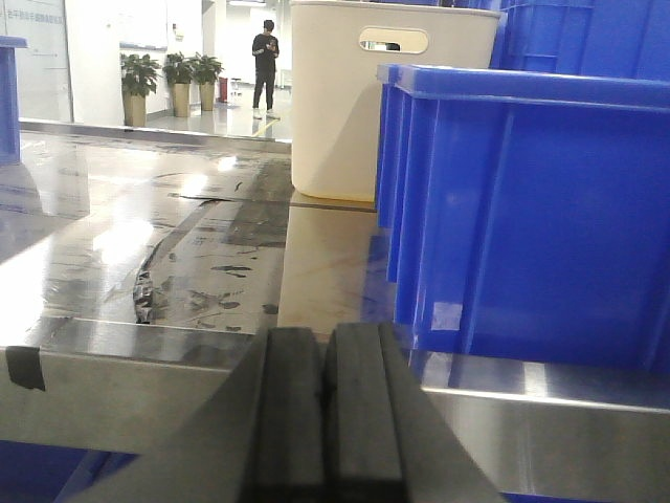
How far into the scene is the spot at pixel 119,143, counting from the camera? [cm] Use a full sentence. Answer: The distance from the camera to the spot at pixel 119,143 comes out to 89.9 centimetres.
I need to know which of the spot at pixel 550,108 and the spot at pixel 296,353 is farther from the camera. Use a full sentence. Answer: Of the spot at pixel 550,108 and the spot at pixel 296,353, the camera is farther from the spot at pixel 550,108.
As seen in the photo, which lies farther from the camera: the spot at pixel 564,197 or the spot at pixel 536,41? Use a full sentence. Answer: As for the spot at pixel 564,197 and the spot at pixel 536,41, the farther away is the spot at pixel 536,41.
I need the actual distance from the spot at pixel 490,18 to the spot at pixel 119,143, not the on-screen one. [cm] Use a full sentence. Answer: A string stretched from the spot at pixel 490,18 to the spot at pixel 119,143 would measure 62.3 centimetres.
i need the depth for the spot at pixel 465,55
[cm] Use a full sentence. Answer: The spot at pixel 465,55 appears at a camera distance of 61.1 centimetres.
